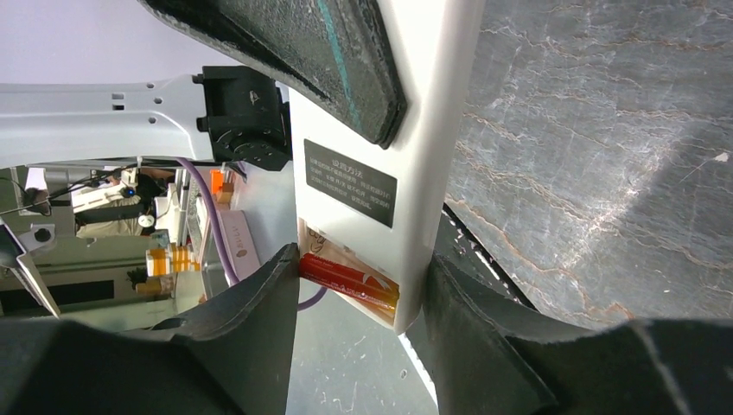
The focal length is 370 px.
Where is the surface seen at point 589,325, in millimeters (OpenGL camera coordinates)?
(129, -67, -213)

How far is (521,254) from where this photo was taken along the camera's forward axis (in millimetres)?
248

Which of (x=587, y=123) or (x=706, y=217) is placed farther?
(x=587, y=123)

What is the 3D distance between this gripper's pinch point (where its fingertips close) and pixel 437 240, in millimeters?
171

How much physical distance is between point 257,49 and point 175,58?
59.1 centimetres

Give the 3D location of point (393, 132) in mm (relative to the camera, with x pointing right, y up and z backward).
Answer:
(7, 18, -90)

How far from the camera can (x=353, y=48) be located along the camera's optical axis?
82 millimetres

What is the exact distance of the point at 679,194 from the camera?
178mm

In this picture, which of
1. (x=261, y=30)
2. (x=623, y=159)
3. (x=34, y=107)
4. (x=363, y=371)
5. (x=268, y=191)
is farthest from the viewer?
(x=268, y=191)

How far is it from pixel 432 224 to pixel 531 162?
163 millimetres

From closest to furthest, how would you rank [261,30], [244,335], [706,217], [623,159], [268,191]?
[244,335]
[261,30]
[706,217]
[623,159]
[268,191]

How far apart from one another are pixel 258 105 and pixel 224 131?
40 millimetres

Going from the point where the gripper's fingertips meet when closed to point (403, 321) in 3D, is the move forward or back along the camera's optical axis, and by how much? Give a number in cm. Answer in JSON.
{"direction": "back", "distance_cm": 2.1}

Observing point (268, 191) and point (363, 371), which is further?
point (268, 191)

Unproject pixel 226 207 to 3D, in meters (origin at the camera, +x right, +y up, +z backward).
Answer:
(-0.302, 0.000, -0.813)

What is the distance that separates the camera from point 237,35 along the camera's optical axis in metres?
0.099

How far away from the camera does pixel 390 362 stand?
36.0 cm

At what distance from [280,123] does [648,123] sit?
273 mm

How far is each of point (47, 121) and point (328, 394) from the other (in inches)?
15.80

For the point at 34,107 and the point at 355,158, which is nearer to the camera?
the point at 355,158

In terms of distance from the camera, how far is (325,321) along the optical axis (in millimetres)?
466

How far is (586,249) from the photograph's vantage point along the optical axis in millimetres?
213

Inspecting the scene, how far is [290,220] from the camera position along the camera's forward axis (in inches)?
21.86

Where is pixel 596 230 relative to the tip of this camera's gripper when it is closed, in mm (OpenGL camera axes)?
(132, 5, -59)

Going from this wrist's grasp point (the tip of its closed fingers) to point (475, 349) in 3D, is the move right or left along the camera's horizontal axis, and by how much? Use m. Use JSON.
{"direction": "right", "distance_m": 0.022}

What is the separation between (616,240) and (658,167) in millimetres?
42

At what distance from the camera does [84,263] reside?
443.3cm
